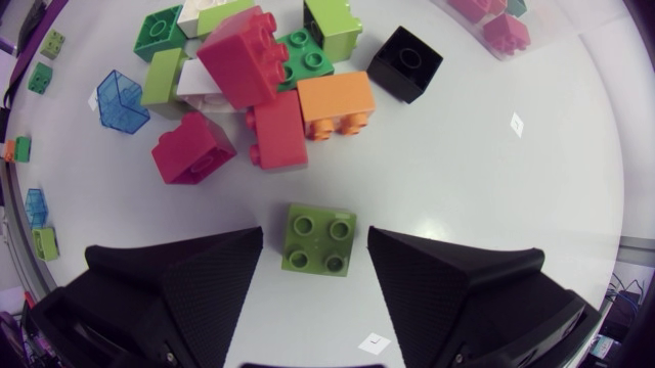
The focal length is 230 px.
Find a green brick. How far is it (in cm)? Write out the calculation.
Position in the image: (319, 238)
Opposite edges: (284, 235), (352, 245)
Span in the image = √((352 − 284)² + (245 − 235)²) = 69 px
True span ≈ 3.1 cm
Distance = focal length × true span ÷ span in the image = 230 × 3.1 ÷ 69 = 10.3 cm
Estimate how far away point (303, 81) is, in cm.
9.3
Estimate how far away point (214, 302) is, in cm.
6.3
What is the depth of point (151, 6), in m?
0.124
